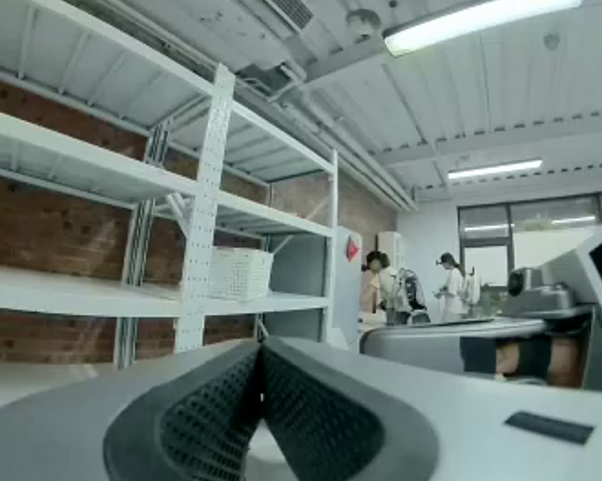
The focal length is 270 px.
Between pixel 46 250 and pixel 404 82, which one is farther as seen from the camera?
pixel 404 82

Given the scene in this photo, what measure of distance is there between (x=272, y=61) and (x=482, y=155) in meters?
3.909

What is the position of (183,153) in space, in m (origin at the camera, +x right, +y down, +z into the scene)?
(-0.717, -0.530, 1.536)

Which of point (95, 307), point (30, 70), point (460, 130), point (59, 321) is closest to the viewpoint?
point (95, 307)

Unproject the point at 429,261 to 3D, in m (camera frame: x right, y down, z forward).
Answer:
(2.597, 0.450, 5.470)

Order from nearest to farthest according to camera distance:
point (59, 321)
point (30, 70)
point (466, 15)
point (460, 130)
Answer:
point (30, 70) < point (59, 321) < point (466, 15) < point (460, 130)

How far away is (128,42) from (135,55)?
50 millimetres

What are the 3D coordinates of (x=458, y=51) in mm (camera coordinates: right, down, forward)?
(1394, -1538, 1910)

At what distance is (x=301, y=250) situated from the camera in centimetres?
197.3

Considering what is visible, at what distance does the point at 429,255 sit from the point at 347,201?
2.736 meters

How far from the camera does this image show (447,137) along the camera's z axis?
3.398 meters

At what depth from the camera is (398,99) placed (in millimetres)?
2625

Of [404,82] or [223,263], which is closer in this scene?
[223,263]

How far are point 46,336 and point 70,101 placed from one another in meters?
1.129

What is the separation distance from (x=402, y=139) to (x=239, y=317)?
3.061m

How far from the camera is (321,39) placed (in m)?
1.837

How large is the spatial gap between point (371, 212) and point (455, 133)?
1.779m

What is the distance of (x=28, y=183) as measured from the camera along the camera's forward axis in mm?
855

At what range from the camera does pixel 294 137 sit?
2.352m

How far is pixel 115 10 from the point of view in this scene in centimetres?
97.9

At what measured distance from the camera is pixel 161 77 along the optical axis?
0.865 metres

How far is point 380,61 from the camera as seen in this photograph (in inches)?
69.69

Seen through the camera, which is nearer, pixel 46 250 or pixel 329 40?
pixel 46 250
